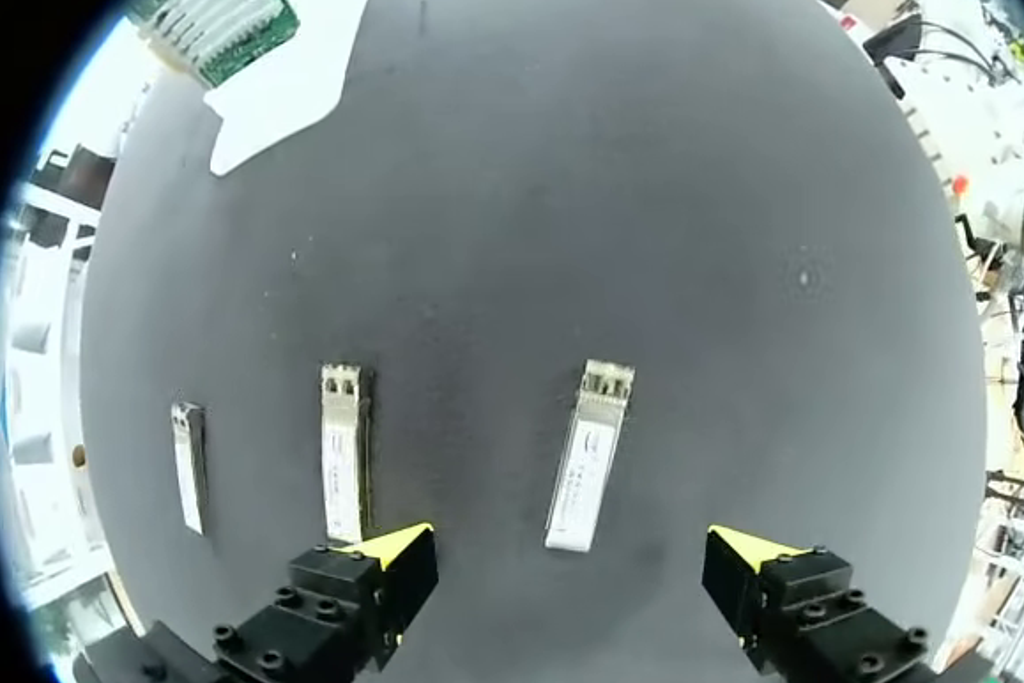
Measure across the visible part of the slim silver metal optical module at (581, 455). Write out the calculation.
Real span: about 1.4 cm
Edges: (564, 451), (611, 462)
Apparent span = sqrt((611 - 564)^2 + (462 - 451)^2) = 48 px
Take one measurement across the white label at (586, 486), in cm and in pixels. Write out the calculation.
Real span: about 1.3 cm
Edges: (560, 481), (601, 490)
Apparent span = sqrt((601 - 560)^2 + (490 - 481)^2) = 42 px
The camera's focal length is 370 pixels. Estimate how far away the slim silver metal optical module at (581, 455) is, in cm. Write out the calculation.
Depth = focal length * real span / apparent span = 370 * 1.4 / 48 = 10.8 cm
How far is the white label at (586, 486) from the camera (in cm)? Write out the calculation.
Depth = focal length * real span / apparent span = 370 * 1.3 / 42 = 11.5 cm
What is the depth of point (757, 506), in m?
0.118
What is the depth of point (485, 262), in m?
0.109
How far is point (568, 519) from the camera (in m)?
0.107
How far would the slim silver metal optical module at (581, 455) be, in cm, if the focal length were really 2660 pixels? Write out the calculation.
Depth = focal length * real span / apparent span = 2660 * 1.4 / 48 = 77.6 cm
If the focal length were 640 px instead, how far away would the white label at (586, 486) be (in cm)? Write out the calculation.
Depth = focal length * real span / apparent span = 640 * 1.3 / 42 = 19.8 cm
